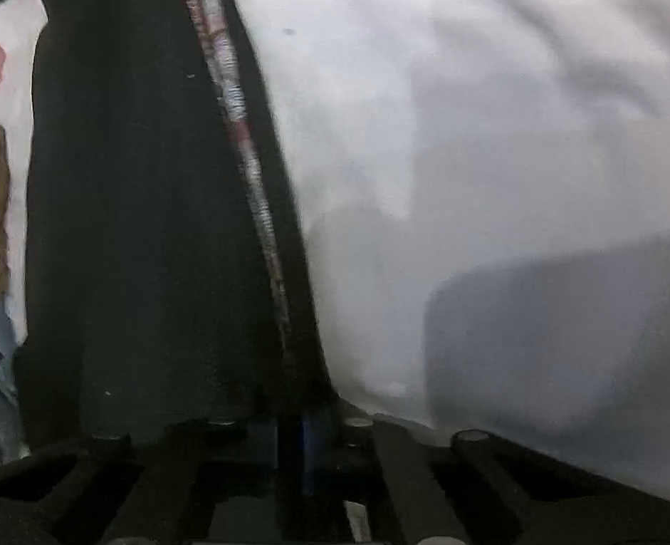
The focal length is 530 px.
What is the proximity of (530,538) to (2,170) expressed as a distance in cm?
71.6

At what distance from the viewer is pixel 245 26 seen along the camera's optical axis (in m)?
0.159

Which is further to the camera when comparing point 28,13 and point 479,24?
point 28,13

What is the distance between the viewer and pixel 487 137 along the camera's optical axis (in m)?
0.100

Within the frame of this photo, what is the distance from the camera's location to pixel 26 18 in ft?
1.701

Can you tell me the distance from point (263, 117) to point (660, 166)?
0.107 m

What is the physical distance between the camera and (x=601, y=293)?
0.273ft

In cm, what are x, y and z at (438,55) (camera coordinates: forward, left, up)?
(10.8, -2.3, 4.7)

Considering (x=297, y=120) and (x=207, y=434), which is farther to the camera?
(x=297, y=120)

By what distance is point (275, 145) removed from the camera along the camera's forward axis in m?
0.144

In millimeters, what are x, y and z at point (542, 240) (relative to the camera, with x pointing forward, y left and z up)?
(92, -38, 6)

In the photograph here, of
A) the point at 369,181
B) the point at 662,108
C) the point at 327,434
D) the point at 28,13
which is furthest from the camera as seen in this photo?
the point at 28,13

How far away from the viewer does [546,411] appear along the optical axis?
0.301 ft

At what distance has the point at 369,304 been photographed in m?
0.127

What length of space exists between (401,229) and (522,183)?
3.3cm

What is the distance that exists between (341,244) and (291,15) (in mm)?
74

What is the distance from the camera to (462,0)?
10.1cm

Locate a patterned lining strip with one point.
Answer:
[225,73]
